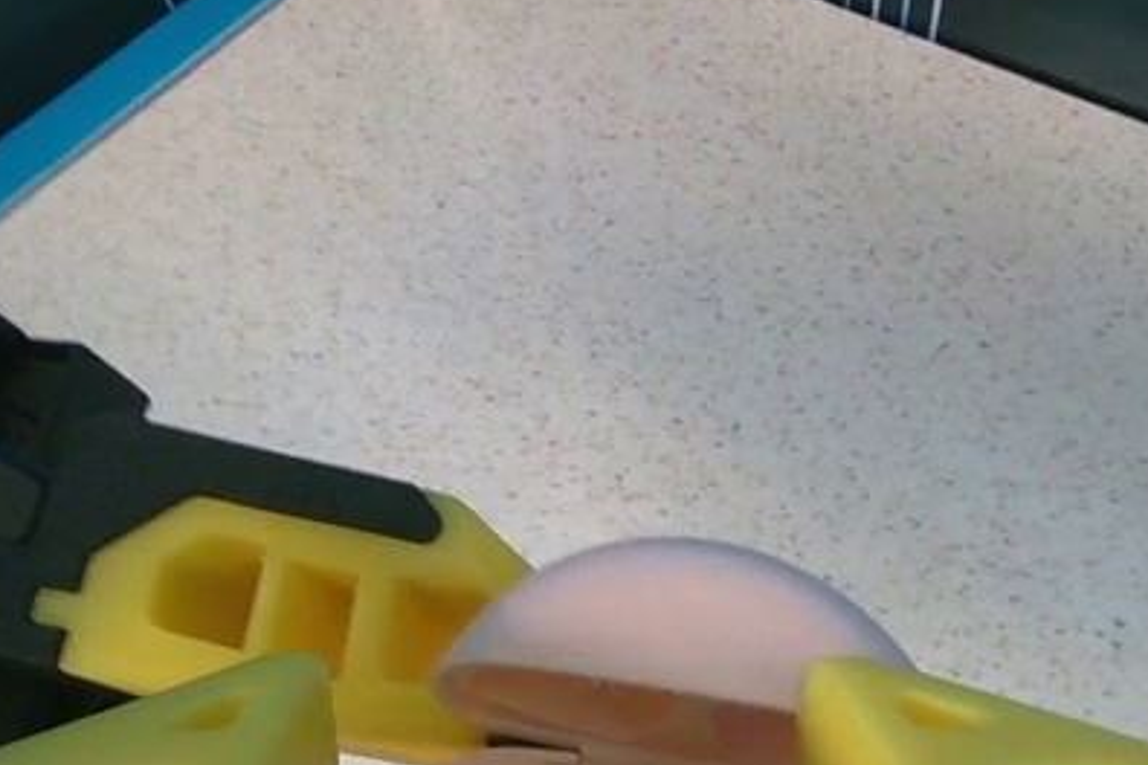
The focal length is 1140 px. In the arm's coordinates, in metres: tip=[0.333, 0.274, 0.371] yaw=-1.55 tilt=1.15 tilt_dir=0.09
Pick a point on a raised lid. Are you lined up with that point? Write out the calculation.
Raised lid: at (676, 633)
Going straight down, the gripper lands at: (579, 742)
Offset right in the picture ~ 0.010 m
Offset up in the picture ~ 0.005 m
Picture right, in the arm's axes = (cos(yaw), sin(yaw)) = (cos(-1.55), sin(-1.55)) = (0.021, -1.000)
Picture up, in the arm's axes = (-sin(yaw), cos(yaw)) = (1.000, 0.021)
Move = offset right * picture right + offset up * picture up = 0.010 * (0.021, -1.000) + 0.005 * (1.000, 0.021) = (0.005, -0.010) m
New position = tip + move = (0.333, 0.274) + (0.005, -0.010) = (0.338, 0.264) m
Length of the move = sqrt(0.005**2 + (-0.010)**2) = 0.011 m
Lined up (within 0.02 m)? 0.011 < 0.02, so yes
